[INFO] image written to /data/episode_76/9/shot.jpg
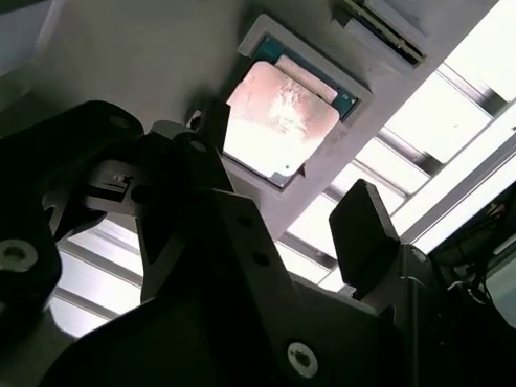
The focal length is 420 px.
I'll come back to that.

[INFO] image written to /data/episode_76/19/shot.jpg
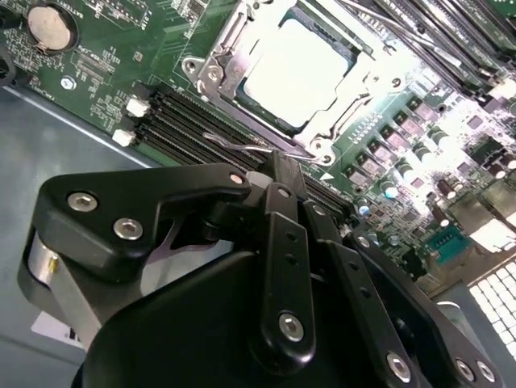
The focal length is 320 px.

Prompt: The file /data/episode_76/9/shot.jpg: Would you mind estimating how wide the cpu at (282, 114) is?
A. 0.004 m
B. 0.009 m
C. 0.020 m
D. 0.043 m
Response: D

